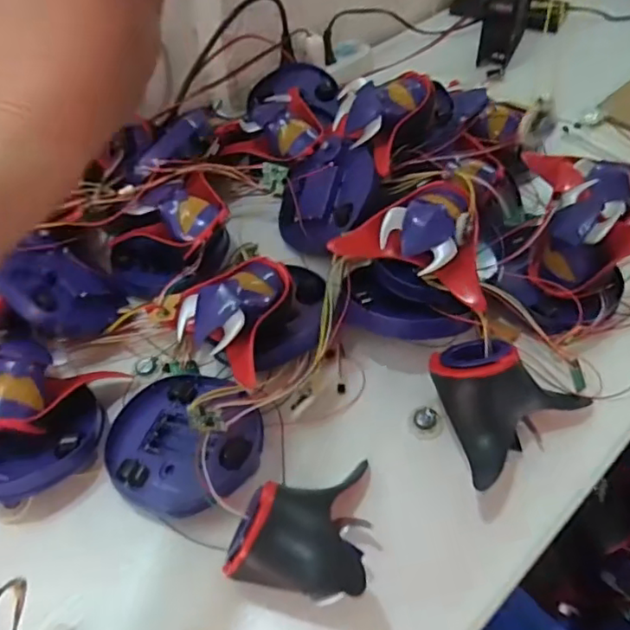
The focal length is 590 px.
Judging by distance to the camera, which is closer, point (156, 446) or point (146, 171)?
point (156, 446)

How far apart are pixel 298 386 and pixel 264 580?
0.146 m

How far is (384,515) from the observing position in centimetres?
41.3

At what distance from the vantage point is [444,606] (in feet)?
1.226

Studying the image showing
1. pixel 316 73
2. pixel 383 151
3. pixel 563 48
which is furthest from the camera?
pixel 563 48

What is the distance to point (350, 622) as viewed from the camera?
36.6cm

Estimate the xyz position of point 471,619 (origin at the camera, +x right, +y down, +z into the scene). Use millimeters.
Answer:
(97, 189, 369)

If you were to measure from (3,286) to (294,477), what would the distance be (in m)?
0.265

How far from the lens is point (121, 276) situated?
555 mm

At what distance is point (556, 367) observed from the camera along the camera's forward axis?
1.546ft

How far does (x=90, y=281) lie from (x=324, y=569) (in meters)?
0.316

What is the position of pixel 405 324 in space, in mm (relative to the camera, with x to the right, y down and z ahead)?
(70, 7, 461)

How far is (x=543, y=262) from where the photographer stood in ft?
1.641

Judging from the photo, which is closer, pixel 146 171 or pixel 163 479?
pixel 163 479

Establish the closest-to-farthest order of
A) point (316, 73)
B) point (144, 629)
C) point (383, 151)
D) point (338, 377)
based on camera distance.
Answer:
point (144, 629) < point (338, 377) < point (383, 151) < point (316, 73)

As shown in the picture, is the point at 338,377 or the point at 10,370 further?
the point at 338,377

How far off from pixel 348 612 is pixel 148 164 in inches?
15.81

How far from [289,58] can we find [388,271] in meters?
0.353

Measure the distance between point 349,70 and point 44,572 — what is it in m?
0.637

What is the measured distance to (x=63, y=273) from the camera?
0.493 metres

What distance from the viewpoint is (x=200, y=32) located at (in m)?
0.697

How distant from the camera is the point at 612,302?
0.496 m

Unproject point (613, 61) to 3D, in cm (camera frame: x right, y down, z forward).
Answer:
(38.3, -32.5, 76.2)
